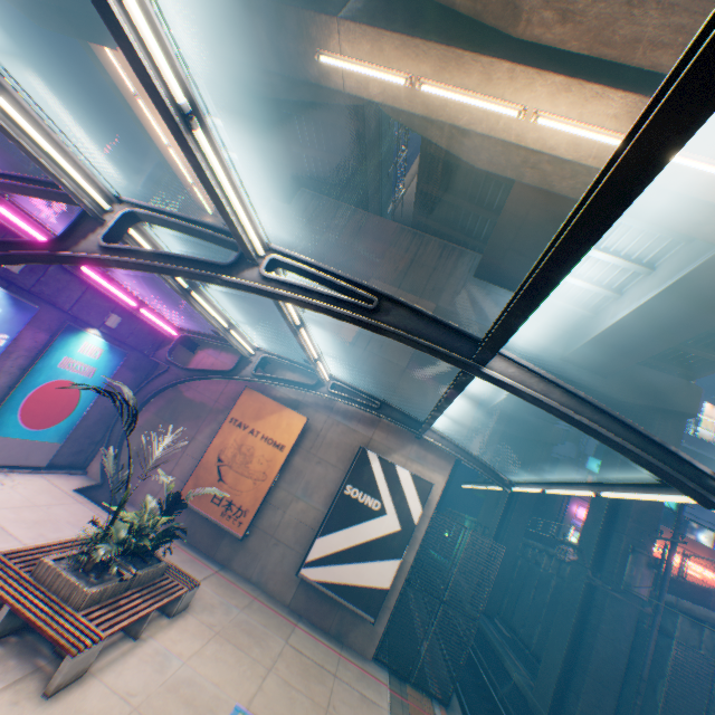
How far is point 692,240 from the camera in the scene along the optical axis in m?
10.6

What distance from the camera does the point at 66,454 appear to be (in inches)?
483

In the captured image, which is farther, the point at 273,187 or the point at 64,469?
the point at 273,187

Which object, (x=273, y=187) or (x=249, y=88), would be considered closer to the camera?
(x=249, y=88)

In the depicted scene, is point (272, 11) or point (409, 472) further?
point (409, 472)

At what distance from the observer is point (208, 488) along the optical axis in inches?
350

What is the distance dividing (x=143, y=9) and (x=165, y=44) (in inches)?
8.9

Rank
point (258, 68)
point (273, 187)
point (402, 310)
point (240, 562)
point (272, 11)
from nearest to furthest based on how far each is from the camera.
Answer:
point (402, 310) → point (272, 11) → point (258, 68) → point (240, 562) → point (273, 187)

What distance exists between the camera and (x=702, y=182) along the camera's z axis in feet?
22.2

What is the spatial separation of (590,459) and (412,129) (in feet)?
113

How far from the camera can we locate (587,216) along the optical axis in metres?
2.13

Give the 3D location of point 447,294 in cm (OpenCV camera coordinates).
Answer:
(374, -262, 1485)

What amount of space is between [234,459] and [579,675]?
15860mm

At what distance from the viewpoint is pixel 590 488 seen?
685cm

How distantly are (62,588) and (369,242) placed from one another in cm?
1446

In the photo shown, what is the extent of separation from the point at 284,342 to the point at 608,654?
1781cm

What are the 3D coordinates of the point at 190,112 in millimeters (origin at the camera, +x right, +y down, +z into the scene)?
(-1564, -2296, 3348)

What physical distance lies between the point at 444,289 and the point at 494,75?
855 cm

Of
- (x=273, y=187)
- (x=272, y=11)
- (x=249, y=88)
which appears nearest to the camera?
(x=272, y=11)

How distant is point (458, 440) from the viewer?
1291cm

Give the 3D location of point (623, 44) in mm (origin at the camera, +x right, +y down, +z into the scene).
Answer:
(4530, -5328, 6078)

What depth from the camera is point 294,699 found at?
7.64 meters

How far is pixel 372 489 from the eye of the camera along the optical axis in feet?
38.5
